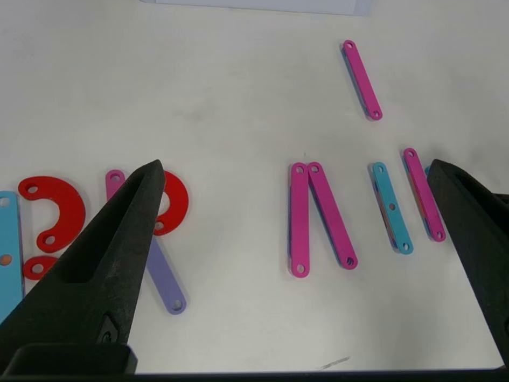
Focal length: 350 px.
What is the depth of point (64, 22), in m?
0.383
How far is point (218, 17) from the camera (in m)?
0.455
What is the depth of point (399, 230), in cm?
41.7
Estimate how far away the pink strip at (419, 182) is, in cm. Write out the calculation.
Physical size ≈ 12.8 cm
Edge pixels: (408, 148), (439, 241)
Size in the image = √((439 - 408)² + (241 - 148)²) = 98 px
Distance from the camera = focal length · physical size / size in the image = 350 · 12.8 / 98 = 45.7 cm
